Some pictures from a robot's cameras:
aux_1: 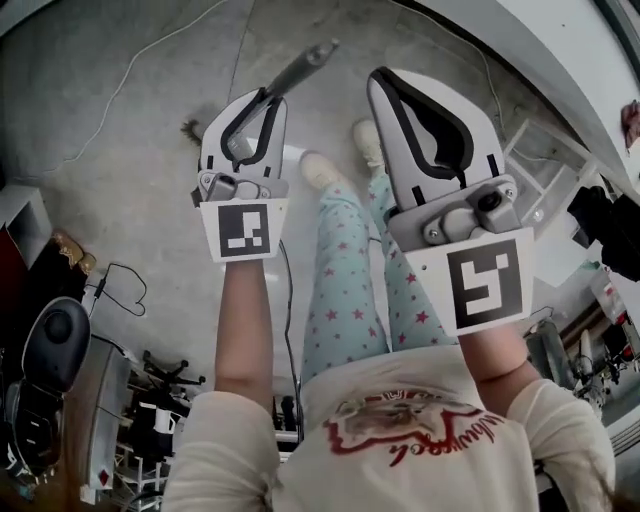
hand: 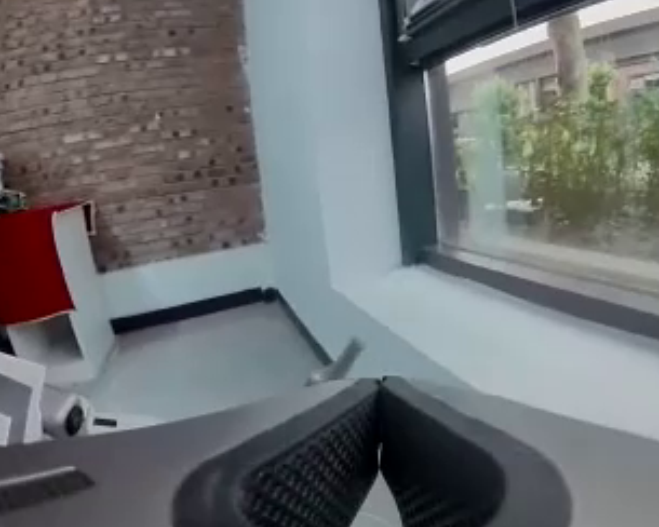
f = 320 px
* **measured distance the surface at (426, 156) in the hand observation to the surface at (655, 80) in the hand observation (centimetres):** 65.6
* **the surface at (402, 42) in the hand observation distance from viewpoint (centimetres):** 78.5
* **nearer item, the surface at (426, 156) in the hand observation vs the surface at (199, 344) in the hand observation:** surface at (426, 156) in the hand observation
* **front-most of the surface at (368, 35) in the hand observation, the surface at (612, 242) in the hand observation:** surface at (612, 242) in the hand observation
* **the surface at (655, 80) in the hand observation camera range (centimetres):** 31.8
